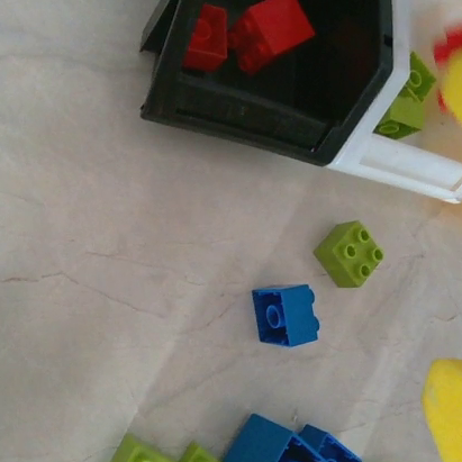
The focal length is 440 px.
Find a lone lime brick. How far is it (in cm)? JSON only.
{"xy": [349, 253], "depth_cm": 28.0}
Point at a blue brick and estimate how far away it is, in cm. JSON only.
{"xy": [284, 315], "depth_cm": 24.0}
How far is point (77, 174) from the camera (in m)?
0.24
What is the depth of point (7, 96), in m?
0.23
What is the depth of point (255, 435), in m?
0.24
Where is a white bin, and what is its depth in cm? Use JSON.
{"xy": [407, 165], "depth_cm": 28.4}
